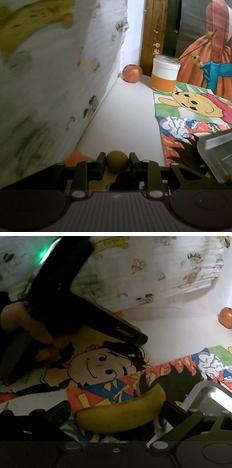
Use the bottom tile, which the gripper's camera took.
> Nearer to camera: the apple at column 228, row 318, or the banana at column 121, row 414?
The banana
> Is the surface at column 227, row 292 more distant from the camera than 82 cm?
No
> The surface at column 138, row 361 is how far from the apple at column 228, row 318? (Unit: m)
0.330 m
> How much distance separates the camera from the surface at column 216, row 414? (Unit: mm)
155 mm
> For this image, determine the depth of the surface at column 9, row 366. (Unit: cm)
15.9 cm
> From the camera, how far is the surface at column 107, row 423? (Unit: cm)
12.6 cm
